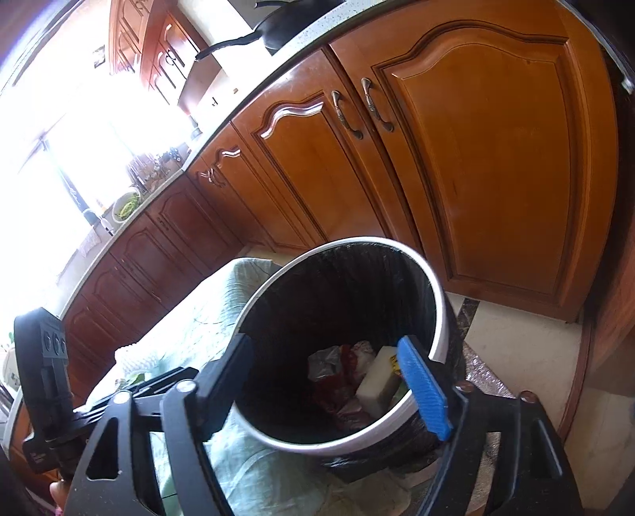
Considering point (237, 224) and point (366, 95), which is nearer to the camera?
point (366, 95)

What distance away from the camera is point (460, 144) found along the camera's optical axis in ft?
1.012

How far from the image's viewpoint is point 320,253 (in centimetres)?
25.7

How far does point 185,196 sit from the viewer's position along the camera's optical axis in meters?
1.301

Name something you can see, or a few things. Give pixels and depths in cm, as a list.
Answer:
- white block [377, 383]: 23.8 cm

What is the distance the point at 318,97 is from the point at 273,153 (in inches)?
10.86

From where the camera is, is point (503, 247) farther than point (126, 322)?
No

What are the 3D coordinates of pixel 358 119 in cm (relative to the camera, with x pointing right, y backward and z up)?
(6.6, -38.7, 28.5)

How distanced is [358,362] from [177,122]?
2330 millimetres

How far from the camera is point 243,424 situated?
0.478ft

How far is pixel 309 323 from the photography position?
283 millimetres

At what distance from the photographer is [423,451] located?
0.126 m

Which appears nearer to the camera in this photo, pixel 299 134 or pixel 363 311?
pixel 363 311

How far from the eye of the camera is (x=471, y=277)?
1.734 ft

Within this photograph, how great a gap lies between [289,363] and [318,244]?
0.684 meters

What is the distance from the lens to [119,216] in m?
1.315

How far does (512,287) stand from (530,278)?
6.1cm

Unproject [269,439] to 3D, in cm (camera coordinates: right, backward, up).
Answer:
(-3.4, -12.9, -10.8)
